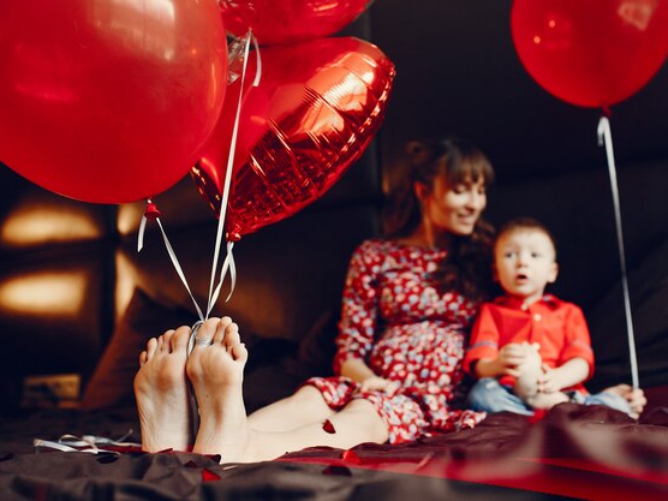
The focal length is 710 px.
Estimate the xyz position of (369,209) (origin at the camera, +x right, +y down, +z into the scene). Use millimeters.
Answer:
(94, -108, 1887)

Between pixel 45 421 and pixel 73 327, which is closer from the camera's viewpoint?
pixel 45 421

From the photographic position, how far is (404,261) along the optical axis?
161cm

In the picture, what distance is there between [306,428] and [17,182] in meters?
1.69

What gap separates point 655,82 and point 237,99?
1.04 meters

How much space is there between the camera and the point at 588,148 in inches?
64.7

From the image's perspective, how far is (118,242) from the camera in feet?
7.35

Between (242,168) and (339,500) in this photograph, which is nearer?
(339,500)

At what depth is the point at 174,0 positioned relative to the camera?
78 cm

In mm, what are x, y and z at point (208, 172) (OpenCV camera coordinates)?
(-185, -115, 1049)

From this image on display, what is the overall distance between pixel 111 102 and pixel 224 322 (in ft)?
1.19

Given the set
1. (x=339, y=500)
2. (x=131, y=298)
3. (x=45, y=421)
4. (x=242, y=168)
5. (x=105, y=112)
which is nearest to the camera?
(x=339, y=500)

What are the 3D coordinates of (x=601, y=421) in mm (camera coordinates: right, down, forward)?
(364, 232, 971)

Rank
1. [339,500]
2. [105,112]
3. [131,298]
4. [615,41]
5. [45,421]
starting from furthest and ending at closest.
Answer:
[131,298]
[45,421]
[615,41]
[105,112]
[339,500]

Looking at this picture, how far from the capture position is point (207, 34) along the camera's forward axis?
2.70 ft

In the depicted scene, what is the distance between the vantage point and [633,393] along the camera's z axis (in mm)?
1235

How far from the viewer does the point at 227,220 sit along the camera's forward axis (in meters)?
1.08

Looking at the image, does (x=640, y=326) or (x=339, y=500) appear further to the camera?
(x=640, y=326)

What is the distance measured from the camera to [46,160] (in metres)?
0.80

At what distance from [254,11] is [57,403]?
1.55 meters

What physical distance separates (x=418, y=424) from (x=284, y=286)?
2.49ft

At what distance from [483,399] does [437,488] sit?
71 centimetres

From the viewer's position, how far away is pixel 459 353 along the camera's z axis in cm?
145
